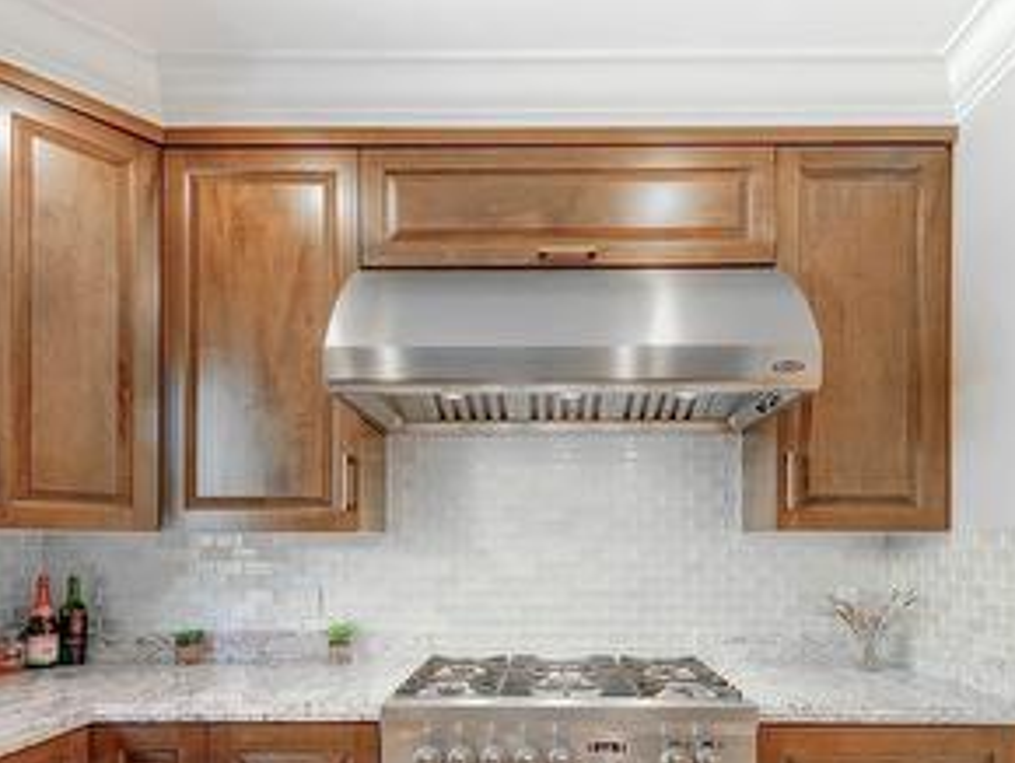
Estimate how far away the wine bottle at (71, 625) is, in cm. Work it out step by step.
Edges: (73, 574), (73, 665)
True size ≈ 27.9 cm
Apparent size = 665 - 574 = 91 px
Focal length ≈ 930 px
Depth = focal length · true size / apparent size = 930 · 27.9 / 91 = 285.1 cm
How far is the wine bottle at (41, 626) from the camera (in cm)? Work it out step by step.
Edges: (41, 572), (40, 668)
True size ≈ 28.7 cm
Apparent size = √((41 - 40)² + (668 - 572)²) = 96 px
Depth = focal length · true size / apparent size = 930 · 28.7 / 96 = 278.0 cm
